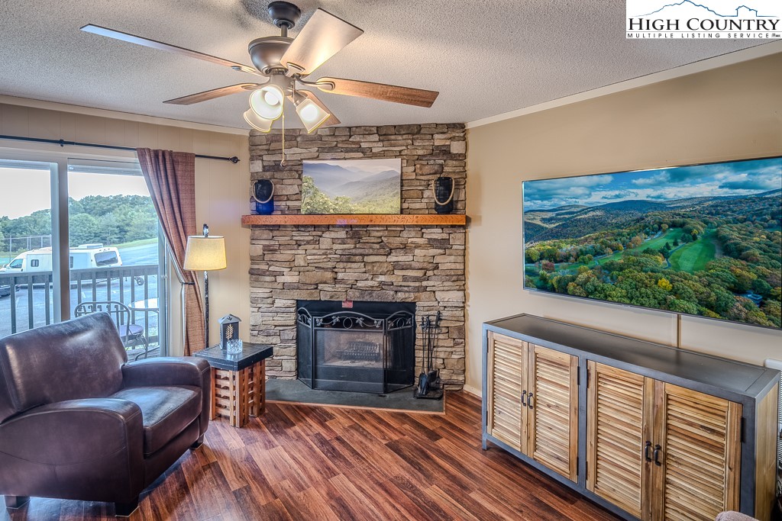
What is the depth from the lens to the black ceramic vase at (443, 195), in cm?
351.0
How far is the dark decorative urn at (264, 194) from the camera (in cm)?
379.1
